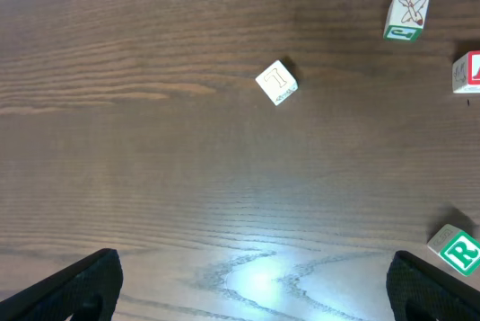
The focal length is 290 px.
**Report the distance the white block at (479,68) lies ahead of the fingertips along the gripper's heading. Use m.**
The forward offset of the white block at (479,68) from the gripper's fingertips along the gripper's pointing direction is 0.187m.

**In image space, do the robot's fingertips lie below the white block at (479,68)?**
Yes.

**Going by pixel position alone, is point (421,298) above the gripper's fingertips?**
No.

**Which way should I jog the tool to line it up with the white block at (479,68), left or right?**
With the gripper as reference, the white block at (479,68) sits to the right.

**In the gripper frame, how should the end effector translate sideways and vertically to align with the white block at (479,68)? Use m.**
To center the white block at (479,68) on the tool axis, the gripper moves 0.196m to the right and 0.035m up.

